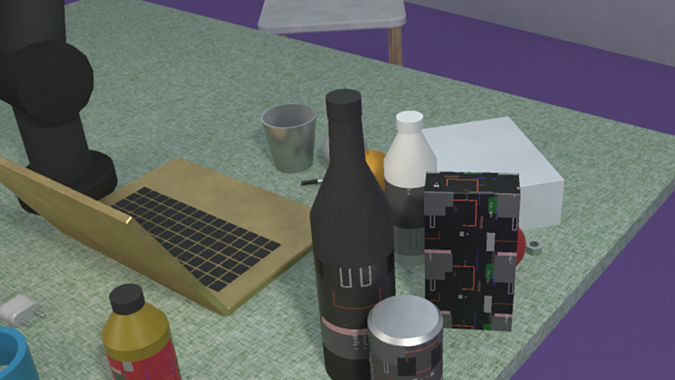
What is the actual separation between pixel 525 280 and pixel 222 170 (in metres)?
0.494

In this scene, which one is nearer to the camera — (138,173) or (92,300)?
(92,300)

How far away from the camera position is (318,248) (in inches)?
27.57

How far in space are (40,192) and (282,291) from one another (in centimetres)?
29.3

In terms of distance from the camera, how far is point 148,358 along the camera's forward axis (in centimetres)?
71.2

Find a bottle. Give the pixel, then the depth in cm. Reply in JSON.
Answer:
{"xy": [408, 186], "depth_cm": 87.6}

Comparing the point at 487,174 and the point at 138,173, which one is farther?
the point at 138,173

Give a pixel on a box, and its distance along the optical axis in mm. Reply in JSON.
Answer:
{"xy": [471, 247], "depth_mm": 775}

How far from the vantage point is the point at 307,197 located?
1084 millimetres

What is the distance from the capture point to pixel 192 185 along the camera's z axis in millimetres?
1109

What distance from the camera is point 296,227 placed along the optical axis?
1.001 m

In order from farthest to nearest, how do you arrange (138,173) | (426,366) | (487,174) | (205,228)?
(138,173)
(205,228)
(487,174)
(426,366)

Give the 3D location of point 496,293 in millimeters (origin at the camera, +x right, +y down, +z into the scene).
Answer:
(165, 107, 801)

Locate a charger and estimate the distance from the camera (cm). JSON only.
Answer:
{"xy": [20, 311], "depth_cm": 88.0}

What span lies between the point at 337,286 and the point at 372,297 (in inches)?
1.38

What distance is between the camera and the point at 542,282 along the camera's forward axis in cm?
89.2

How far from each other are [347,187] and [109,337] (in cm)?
26.0

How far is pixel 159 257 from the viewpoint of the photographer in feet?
2.551

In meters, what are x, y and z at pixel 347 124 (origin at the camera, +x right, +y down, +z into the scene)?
(0.008, -0.054, 0.643)

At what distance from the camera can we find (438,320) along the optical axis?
2.192ft
